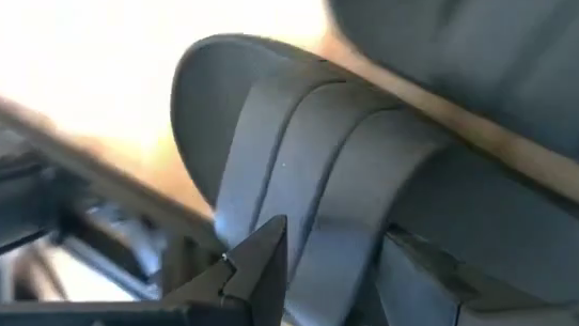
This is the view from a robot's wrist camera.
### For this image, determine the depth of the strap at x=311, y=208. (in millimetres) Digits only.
110

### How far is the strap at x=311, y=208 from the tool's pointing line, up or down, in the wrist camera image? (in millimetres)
6 up

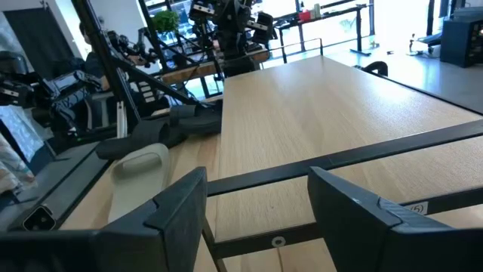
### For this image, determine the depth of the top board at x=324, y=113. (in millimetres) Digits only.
251

